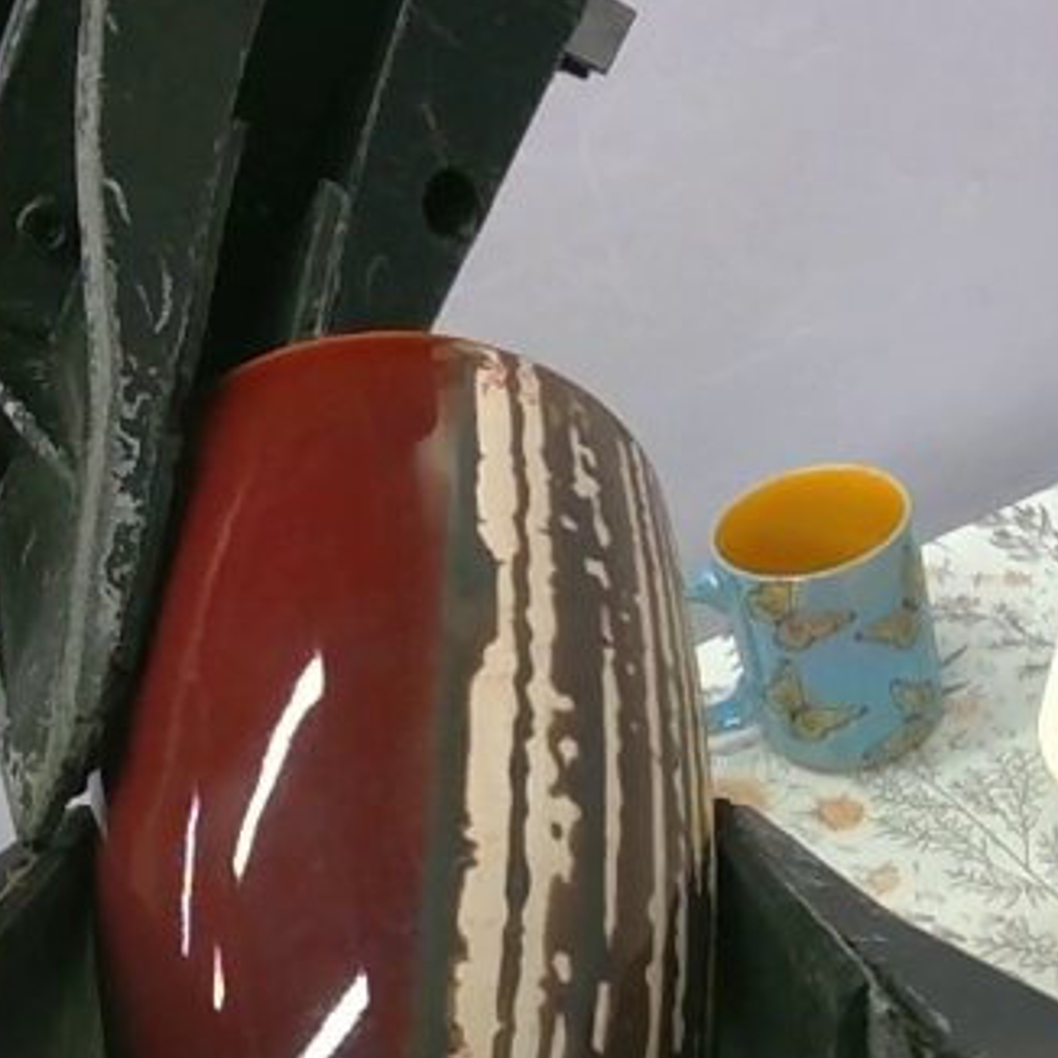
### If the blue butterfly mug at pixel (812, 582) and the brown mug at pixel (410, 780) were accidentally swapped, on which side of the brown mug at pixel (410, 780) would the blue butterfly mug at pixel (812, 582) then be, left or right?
Left.

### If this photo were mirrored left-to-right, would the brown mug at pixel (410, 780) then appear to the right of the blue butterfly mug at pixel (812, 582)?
Yes.

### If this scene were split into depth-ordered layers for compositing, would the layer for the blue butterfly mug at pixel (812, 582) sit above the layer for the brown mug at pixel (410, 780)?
No.

